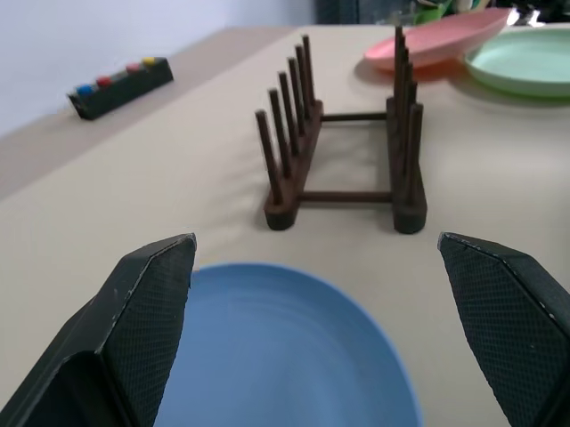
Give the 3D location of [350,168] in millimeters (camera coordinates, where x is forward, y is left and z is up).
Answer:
(341, -63, 48)

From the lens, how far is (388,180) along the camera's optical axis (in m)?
0.32

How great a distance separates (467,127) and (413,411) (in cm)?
31.3

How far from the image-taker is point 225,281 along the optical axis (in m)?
0.24

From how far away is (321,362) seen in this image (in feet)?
0.62

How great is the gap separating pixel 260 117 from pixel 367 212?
116 millimetres

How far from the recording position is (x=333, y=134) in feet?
1.30

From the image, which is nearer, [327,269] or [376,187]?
[327,269]

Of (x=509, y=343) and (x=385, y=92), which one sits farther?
(x=385, y=92)

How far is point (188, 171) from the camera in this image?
0.38 m

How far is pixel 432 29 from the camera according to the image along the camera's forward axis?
55.8cm

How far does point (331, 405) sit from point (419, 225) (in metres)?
0.14

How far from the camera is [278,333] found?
20.9 centimetres

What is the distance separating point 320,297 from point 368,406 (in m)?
0.06

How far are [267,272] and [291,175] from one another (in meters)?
0.11

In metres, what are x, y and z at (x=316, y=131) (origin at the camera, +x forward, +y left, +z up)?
(0.391, -0.035, 0.096)

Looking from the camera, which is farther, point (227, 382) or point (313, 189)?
point (313, 189)

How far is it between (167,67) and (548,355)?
0.68 meters

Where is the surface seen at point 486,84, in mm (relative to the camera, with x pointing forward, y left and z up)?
(431, -249, 165)

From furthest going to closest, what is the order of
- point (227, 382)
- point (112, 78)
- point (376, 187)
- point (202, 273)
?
1. point (112, 78)
2. point (376, 187)
3. point (202, 273)
4. point (227, 382)

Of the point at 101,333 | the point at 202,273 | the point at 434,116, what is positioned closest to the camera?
the point at 101,333

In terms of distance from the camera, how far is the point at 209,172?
0.37 meters

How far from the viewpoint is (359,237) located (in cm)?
26.6
